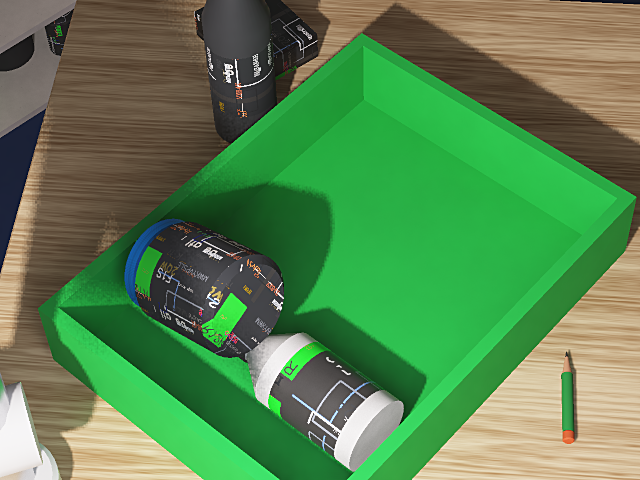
Prompt: What depth would a depth sensor at the camera report for the jar located at (205, 286)? [meters] Format: JSON
Response: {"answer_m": 1.17}

Prompt: What depth would a depth sensor at the camera report for the point at (25, 67)? [meters] Format: JSON
Response: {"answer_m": 2.60}

Prompt: What depth would a depth sensor at the camera report for the bottle located at (323, 396)? [meters] Format: JSON
Response: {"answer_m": 1.18}

Prompt: What depth would a depth sensor at the camera report for the pen located at (567, 403)? [meters] Format: JSON
Response: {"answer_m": 1.24}

Prompt: What depth would a depth sensor at the camera report for the point at (198, 437)? [meters] Format: JSON
Response: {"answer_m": 1.16}

Prompt: What depth would a depth sensor at the camera report for the point at (401, 471)? [meters] Format: JSON
Response: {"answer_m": 1.18}

Prompt: From the pen located at (567, 403), how far is the bottle located at (323, 396)? [meters] Format: JSON
Response: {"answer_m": 0.20}

Prompt: Is the point at (441, 140) or the point at (343, 372) the nearer one? Format: JSON
Response: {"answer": "point at (343, 372)"}

